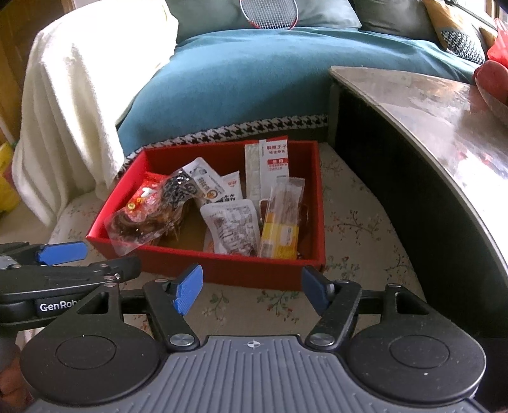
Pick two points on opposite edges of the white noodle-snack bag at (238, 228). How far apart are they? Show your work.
Actual span ≈ 5.6 cm
Opposite edges: (211, 232), (258, 226)
Span in the image = √((258 − 211)² + (232 − 226)²) = 47 px
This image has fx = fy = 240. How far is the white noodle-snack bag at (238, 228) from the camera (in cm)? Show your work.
Depth = focal length × actual span ÷ span in the image = 240 × 5.6 ÷ 47 = 28.6 cm
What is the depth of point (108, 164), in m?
0.313
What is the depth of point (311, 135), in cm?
40.3
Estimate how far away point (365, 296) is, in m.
0.083
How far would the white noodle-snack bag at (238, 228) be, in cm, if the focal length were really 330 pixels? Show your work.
Depth = focal length × actual span ÷ span in the image = 330 × 5.6 ÷ 47 = 39.3 cm
